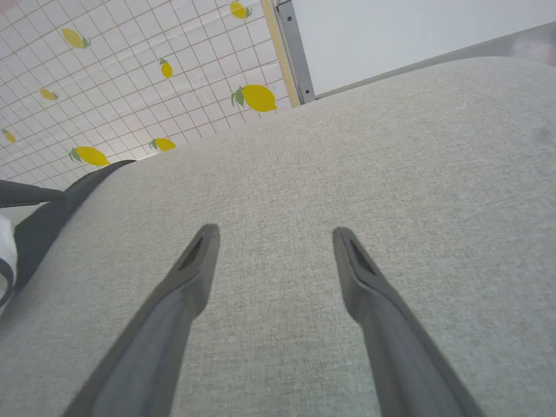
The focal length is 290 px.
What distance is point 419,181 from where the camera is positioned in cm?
18.9

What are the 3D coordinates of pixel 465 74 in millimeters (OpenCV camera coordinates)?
(182, -130, 280)

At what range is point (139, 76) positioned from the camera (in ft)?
2.338

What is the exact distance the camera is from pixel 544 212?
154mm

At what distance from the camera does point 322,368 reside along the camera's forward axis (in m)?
0.128

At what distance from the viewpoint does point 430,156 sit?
204 millimetres

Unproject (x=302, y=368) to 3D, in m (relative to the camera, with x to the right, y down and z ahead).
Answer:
(0.011, 0.072, 0.130)

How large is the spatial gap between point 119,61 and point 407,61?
0.805 meters

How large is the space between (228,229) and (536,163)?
201mm

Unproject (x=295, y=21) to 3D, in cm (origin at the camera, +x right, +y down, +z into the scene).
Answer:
(4.6, -51.0, 77.3)

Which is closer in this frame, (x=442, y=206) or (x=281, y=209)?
(x=442, y=206)

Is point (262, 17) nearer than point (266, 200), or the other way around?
point (266, 200)

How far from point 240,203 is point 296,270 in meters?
0.079

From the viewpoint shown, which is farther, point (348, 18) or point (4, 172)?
point (4, 172)

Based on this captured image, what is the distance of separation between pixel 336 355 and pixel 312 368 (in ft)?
0.039

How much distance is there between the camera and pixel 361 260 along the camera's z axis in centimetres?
9.5

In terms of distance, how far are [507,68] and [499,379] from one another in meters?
0.290

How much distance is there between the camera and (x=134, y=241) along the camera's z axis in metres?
0.226

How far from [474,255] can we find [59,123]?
101.8 cm

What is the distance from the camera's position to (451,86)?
0.269m

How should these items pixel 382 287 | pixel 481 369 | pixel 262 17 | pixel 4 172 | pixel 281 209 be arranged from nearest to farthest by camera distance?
1. pixel 382 287
2. pixel 481 369
3. pixel 281 209
4. pixel 262 17
5. pixel 4 172

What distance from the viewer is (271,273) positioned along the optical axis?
16.8cm

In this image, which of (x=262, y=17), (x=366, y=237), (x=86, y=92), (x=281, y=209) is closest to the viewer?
(x=366, y=237)
